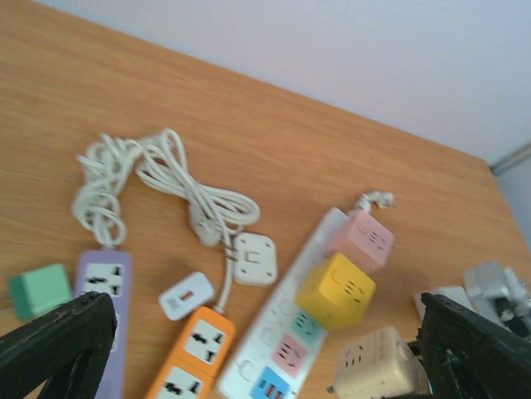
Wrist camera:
Should you shift left or right to be lined up with the white square adapter located at 192,291? Use a full sentence.
The side of the gripper that the white square adapter located at 192,291 is on is the left.
gripper pushed 220 mm where it points... still short of the green charger? Write 1 for yes and 0 for no.
0
What lateral correction lines the TCP up with the green charger? Use a full sentence.
To line the gripper up with the green charger, it needs to move 211 mm left.
